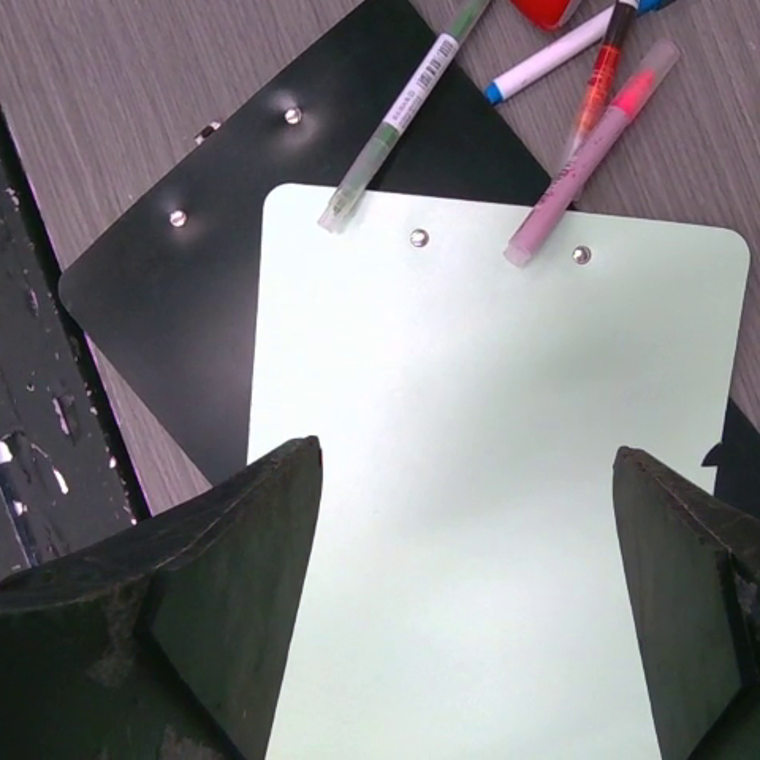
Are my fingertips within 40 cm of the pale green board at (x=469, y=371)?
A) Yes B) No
A) Yes

